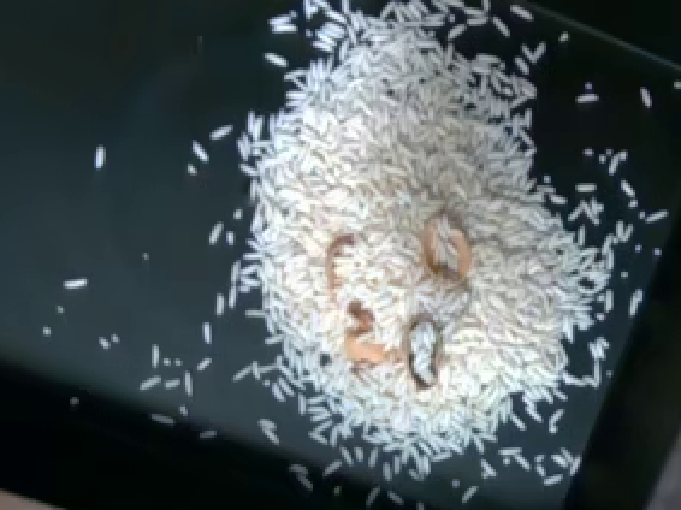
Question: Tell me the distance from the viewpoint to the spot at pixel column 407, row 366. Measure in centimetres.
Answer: about 23.7 centimetres

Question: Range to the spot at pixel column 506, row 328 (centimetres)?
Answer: about 23.5 centimetres

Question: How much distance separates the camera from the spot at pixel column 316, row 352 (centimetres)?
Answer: about 24.4 centimetres

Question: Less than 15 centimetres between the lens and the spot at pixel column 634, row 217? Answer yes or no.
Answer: no

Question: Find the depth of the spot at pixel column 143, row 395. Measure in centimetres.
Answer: about 25.2 centimetres

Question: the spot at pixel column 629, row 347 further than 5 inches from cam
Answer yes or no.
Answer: yes

